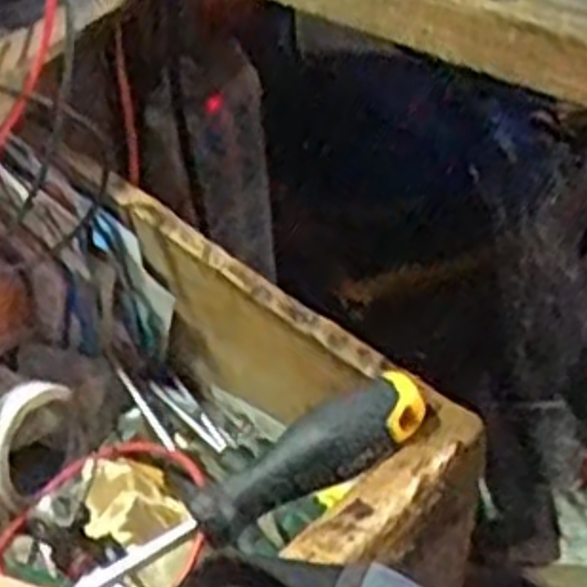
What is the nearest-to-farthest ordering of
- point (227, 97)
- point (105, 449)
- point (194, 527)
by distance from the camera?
1. point (194, 527)
2. point (105, 449)
3. point (227, 97)

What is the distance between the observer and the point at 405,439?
1.418ft

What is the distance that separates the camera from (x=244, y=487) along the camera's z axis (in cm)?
42.2

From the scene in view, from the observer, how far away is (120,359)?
561mm

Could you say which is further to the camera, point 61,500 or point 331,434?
point 61,500

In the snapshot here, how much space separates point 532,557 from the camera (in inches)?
28.94

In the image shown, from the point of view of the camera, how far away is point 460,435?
0.437m

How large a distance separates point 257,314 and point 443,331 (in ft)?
1.070

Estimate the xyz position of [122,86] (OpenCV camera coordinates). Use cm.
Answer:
(-9.2, -11.1, 60.6)

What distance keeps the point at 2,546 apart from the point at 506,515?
0.353 meters

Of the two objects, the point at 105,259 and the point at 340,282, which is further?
the point at 340,282

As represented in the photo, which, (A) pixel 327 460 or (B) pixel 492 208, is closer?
(A) pixel 327 460

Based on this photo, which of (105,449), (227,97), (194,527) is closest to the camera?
(194,527)

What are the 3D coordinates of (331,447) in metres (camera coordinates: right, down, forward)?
(0.014, 0.057, 0.428)

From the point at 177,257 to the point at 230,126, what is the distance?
0.506ft

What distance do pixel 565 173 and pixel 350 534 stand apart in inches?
13.86

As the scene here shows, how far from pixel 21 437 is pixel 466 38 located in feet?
0.867

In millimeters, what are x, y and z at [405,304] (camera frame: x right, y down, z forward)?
(78, 8, 804)

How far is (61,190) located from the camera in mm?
538

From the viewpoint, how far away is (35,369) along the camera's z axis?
55.4cm

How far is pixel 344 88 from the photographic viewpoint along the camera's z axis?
2.340 feet

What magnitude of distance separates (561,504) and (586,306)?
12.8cm

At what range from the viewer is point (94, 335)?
55.4 centimetres
